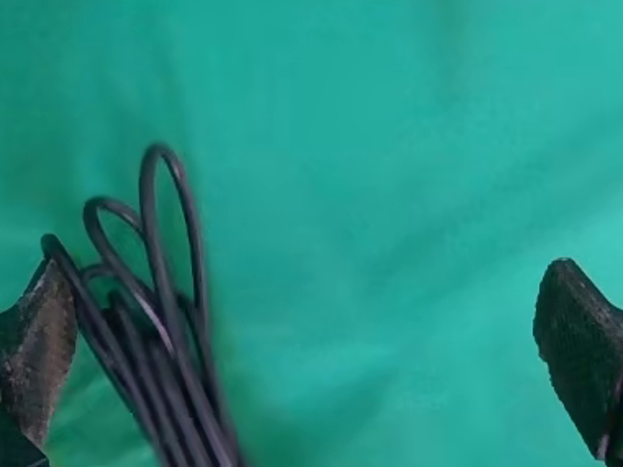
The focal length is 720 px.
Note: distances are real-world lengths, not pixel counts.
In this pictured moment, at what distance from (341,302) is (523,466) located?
0.064m

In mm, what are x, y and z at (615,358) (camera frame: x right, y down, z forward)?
(49, 20, 119)

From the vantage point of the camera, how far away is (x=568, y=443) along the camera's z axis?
192mm

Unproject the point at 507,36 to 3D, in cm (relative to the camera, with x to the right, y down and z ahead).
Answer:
(5.5, -5.5, 20.6)

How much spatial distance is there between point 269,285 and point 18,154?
6.4 cm

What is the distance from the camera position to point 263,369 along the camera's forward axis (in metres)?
0.165

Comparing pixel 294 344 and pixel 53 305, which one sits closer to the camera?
pixel 53 305

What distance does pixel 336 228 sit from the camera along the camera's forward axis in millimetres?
177

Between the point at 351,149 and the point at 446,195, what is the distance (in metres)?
0.029

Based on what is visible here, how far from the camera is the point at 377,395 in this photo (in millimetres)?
174

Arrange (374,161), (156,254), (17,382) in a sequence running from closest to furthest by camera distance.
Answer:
(17,382)
(156,254)
(374,161)

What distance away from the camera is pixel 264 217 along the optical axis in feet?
0.561

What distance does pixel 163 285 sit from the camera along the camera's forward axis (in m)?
0.157

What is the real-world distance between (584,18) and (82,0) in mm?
144

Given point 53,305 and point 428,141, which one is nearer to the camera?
point 53,305

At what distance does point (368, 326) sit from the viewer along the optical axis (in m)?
0.176

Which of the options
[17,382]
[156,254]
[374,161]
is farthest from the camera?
[374,161]

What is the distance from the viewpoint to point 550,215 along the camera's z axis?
0.202 meters

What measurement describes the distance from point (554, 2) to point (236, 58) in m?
0.100

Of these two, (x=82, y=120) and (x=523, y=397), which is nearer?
(x=82, y=120)

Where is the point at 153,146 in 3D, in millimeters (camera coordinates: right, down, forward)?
(-37, -20, 164)

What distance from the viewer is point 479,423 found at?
183mm

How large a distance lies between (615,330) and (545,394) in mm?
74
